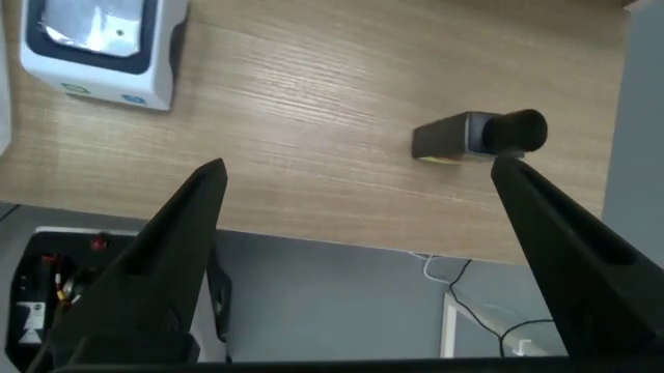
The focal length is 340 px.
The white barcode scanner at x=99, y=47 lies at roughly 25 cm from the camera.
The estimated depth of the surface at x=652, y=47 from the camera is 138 cm.
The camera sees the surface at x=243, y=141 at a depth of 33 cm.
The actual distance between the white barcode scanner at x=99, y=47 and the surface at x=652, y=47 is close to 193 cm.
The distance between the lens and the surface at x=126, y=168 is 30 cm.
